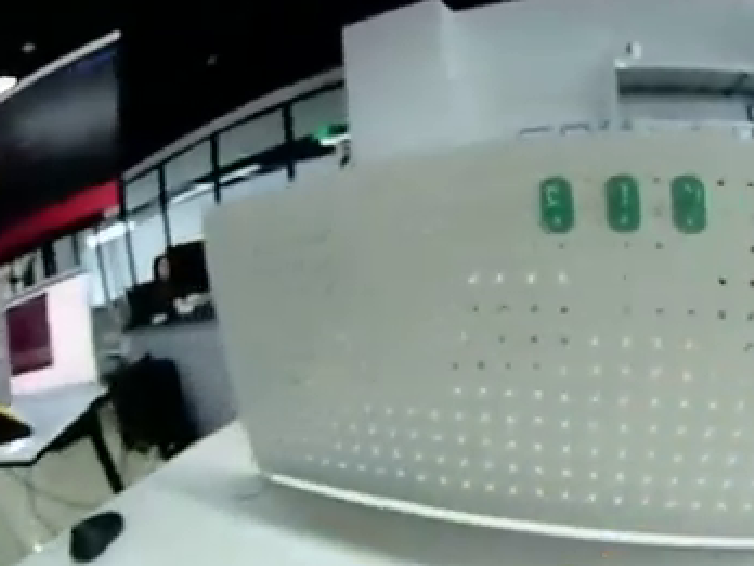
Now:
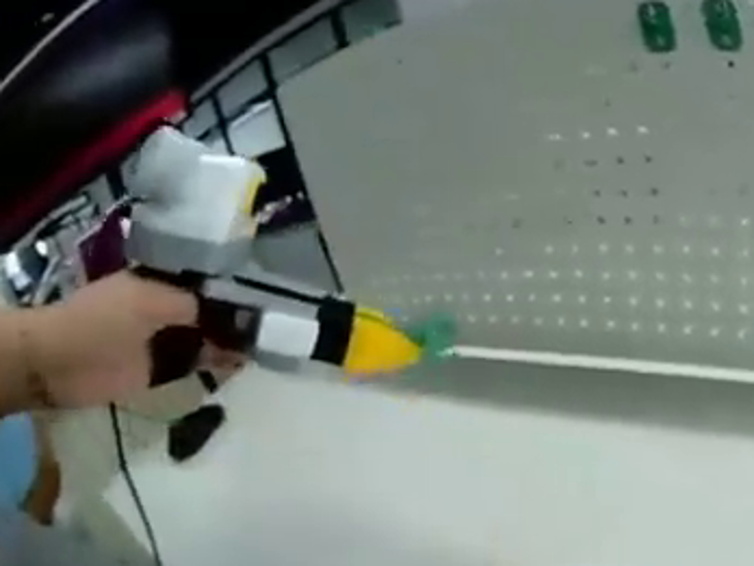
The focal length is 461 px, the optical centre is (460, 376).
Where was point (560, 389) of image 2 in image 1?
[442, 543]
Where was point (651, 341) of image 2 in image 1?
[532, 502]
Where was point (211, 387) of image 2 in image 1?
[115, 488]
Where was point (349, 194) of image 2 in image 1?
[259, 330]
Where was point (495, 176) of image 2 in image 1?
[393, 338]
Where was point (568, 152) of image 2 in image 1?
[463, 323]
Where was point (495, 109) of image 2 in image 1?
[399, 273]
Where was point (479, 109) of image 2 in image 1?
[385, 270]
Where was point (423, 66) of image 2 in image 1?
[338, 218]
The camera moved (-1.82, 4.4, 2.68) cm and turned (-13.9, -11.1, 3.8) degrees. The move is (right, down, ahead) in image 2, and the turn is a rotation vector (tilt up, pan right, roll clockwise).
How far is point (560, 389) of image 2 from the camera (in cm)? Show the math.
Match in image 1: (442, 543)
Lens distortion: too large to triangulate
Depth by eye ~ 44.0 cm
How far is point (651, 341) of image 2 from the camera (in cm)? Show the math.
Match in image 1: (532, 502)
Lens distortion: too large to triangulate
Depth by eye ~ 40.9 cm
